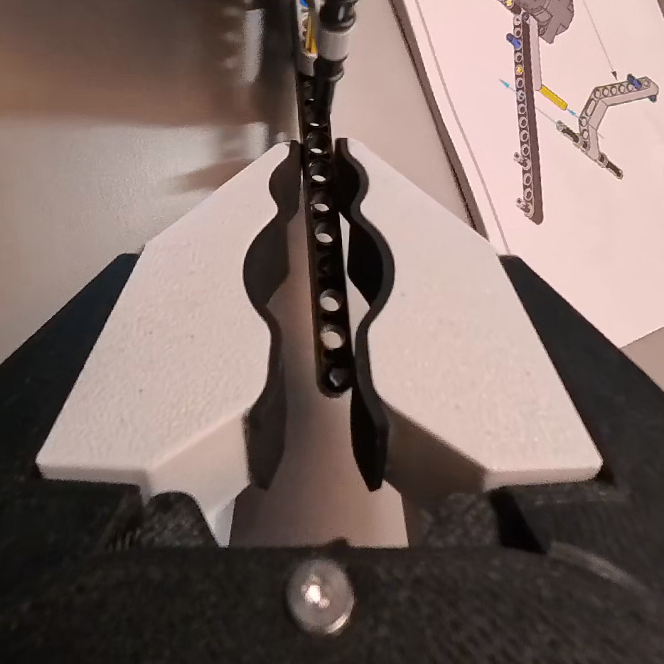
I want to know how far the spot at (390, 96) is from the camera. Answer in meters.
The camera's distance to the spot at (390, 96) comes out to 0.172 m.

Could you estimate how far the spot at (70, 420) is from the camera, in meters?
The distance from the camera to the spot at (70, 420) is 0.072 m.

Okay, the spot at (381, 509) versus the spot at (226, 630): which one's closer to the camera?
Weighing the spot at (381, 509) against the spot at (226, 630) for camera distance, the nearer is the spot at (226, 630).

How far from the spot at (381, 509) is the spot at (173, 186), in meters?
The real-world distance between the spot at (173, 186) and the spot at (381, 509) is approximately 0.100 m.

